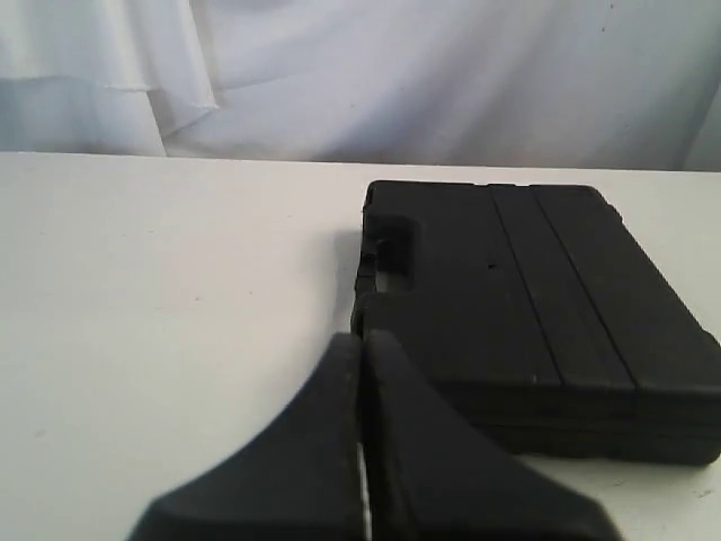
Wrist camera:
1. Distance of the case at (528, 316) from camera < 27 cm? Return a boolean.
False
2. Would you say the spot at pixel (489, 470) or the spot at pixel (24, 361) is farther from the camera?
spot at pixel (24, 361)
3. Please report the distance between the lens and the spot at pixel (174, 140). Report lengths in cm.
86.9
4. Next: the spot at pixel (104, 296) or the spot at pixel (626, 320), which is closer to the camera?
spot at pixel (626, 320)
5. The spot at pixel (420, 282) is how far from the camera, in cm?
37.2
